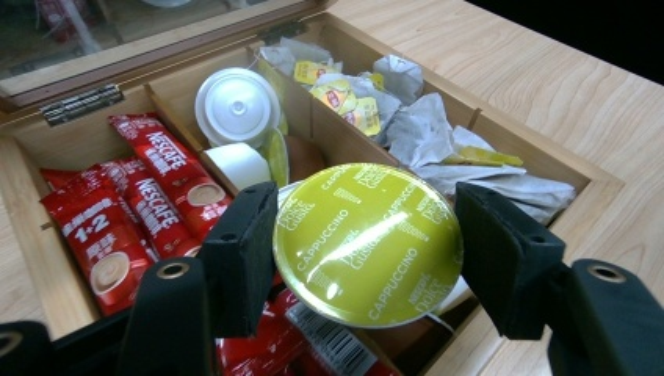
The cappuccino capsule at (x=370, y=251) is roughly 46 mm across.
